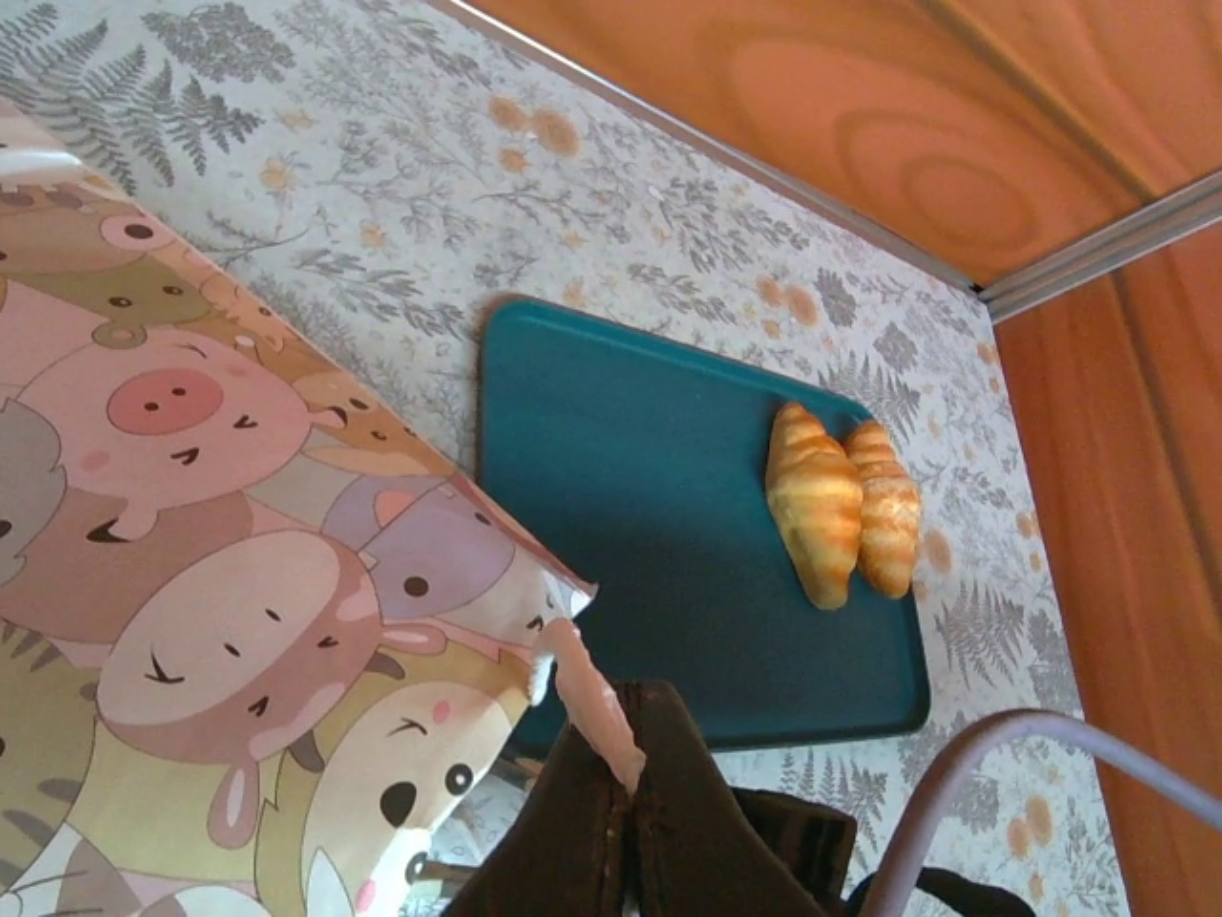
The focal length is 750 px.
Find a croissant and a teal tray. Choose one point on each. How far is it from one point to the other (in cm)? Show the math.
Croissant: pixel (812, 478), depth ≈ 51.8 cm
Teal tray: pixel (621, 434), depth ≈ 48.7 cm
Offset in the image plane ≈ 13.6 cm
Depth offset = 51.8 - 48.7 = 3.1 cm
Total distance = √(offset in the image plane² + depth offset²) = √(13.6² + 3.1²) = 13.9 cm
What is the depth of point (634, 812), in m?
0.065
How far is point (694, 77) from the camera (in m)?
0.635
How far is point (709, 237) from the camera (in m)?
0.616
